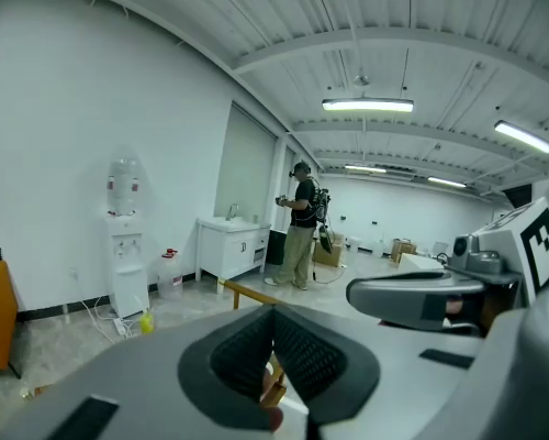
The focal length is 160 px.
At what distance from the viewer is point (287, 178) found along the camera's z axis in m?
4.06

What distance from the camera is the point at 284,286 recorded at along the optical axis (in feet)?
7.25

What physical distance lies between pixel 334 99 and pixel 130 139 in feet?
7.59

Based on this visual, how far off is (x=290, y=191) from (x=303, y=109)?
2033 mm

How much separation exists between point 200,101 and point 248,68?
2.349 feet

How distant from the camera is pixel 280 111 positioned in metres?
2.75

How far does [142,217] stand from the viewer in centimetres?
128.9

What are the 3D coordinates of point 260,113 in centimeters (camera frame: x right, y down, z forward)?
(-22.2, -182.1, 255.0)

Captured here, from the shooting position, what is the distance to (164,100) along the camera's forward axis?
1.21 metres

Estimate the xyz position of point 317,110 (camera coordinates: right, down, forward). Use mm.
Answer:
(796, -1974, 2640)

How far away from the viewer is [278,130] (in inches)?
121.95

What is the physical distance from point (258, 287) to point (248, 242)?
1.989 ft

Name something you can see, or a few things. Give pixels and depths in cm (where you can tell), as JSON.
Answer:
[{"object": "water dispenser", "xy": [122, 235]}, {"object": "white cabinet", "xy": [230, 250], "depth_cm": 177.4}, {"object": "person standing", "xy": [300, 227], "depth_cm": 205.9}]

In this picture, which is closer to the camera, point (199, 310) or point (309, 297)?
point (199, 310)

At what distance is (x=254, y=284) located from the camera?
6.925 ft

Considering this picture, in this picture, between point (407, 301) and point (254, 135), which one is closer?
point (407, 301)

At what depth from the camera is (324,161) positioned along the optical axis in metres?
4.95
